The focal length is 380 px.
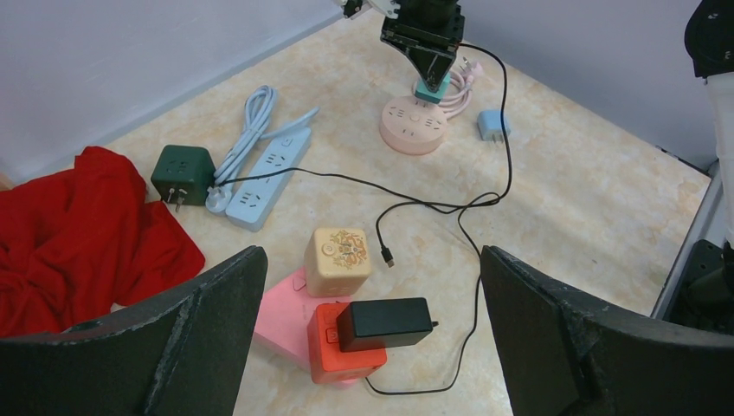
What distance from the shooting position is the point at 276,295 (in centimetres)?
39.3

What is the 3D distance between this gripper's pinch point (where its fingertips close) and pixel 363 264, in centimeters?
23.0

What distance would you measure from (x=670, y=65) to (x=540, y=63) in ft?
0.696

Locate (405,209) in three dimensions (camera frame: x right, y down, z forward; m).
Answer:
(0.045, 0.002, 0.520)

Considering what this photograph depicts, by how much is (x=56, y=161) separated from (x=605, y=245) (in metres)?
0.781

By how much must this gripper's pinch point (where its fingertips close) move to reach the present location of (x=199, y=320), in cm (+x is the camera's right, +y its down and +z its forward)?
(-4.3, 0.9, -5.6)

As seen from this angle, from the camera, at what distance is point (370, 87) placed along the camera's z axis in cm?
64.9

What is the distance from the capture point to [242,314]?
0.123 meters

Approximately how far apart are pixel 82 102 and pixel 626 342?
658mm

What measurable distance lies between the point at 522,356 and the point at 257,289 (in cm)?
9.3

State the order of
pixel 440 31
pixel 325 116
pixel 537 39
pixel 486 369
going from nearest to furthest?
1. pixel 486 369
2. pixel 440 31
3. pixel 325 116
4. pixel 537 39

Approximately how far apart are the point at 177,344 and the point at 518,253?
0.478 meters

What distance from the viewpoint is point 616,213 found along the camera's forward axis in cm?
54.6

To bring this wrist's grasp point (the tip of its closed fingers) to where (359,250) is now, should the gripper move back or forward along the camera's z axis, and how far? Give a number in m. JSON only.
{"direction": "forward", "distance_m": 0.234}

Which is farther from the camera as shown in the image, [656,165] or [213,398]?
[656,165]

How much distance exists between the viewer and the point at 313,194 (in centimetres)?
51.8

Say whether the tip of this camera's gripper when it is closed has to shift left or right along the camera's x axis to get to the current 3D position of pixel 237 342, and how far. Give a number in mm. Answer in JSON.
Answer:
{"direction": "left", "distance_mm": 43}

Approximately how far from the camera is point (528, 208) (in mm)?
538

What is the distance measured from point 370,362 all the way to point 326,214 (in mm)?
227

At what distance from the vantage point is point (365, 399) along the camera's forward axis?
38.8 cm

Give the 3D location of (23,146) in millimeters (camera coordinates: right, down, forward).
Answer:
(-465, -81, 492)

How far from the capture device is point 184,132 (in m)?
0.559

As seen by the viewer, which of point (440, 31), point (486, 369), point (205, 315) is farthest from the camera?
point (440, 31)

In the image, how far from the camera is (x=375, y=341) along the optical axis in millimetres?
308

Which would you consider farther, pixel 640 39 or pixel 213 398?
pixel 640 39

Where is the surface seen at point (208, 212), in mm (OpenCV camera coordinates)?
(-216, 6, 488)
